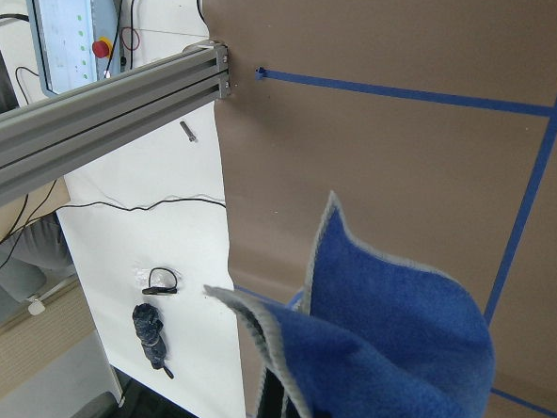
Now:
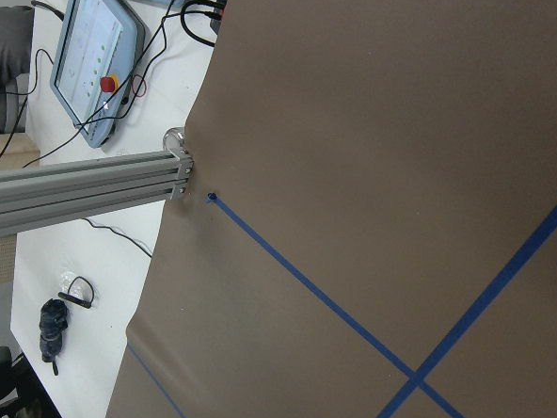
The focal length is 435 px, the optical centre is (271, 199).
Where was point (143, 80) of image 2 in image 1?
[132, 29]
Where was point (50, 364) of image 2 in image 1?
[162, 370]
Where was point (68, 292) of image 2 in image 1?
[149, 287]
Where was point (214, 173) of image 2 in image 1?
[252, 46]
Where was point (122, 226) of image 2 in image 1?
[174, 192]
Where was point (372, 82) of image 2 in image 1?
out of view
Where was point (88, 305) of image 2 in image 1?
[174, 290]
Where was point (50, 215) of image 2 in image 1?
[122, 130]
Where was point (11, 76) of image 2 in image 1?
hidden
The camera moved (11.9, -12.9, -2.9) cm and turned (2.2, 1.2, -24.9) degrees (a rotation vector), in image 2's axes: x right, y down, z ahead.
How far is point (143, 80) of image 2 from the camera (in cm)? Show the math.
Same point in image 1: (132, 29)
Lens distortion: small
With the camera's turn undone = (132, 29) rotated by (-2.2, -1.2, 24.9) degrees = (205, 3)
Shift in y = 3 − 80 = -77 px
Pixels from centre = 3 − 199 = -196 px
Depth = (focal length × move down − pixels from centre × move ahead) ÷ shift = (435 × (-12.9) − (-196) × (-2.9)) ÷ (-77) = (-5611.5 − 568.4) ÷ (-77) = -6179.9 ÷ (-77) = 80.3 cm
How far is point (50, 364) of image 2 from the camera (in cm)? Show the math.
Same point in image 1: (162, 370)
Lens distortion: small
With the camera's turn undone = (162, 370) rotated by (-2.2, -1.2, 24.9) degrees = (84, 325)
Shift in y = 325 − 364 = -39 px
Pixels from centre = 325 − 199 = 126 px
Depth = (focal length × move down − pixels from centre × move ahead) ÷ shift = (435 × (-12.9) − 126 × (-2.9)) ÷ (-39) = (-5611.5 − (-365.4)) ÷ (-39) = -5246.1 ÷ (-39) = 134.5 cm
